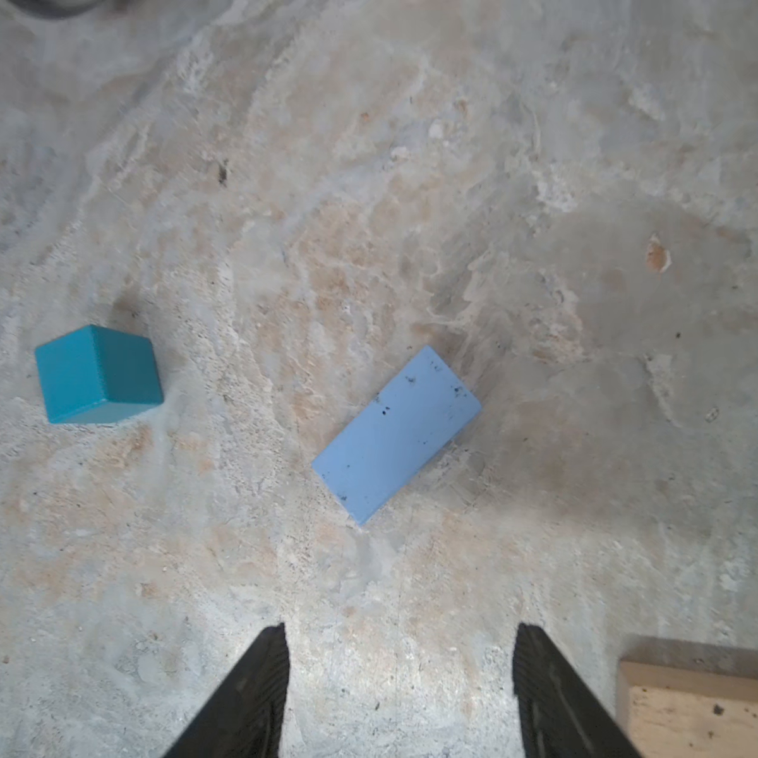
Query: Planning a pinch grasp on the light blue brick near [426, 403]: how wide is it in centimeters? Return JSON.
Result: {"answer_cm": 3}
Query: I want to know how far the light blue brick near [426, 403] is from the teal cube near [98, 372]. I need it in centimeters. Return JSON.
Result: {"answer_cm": 12}
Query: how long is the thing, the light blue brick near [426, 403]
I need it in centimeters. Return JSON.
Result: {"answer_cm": 6}
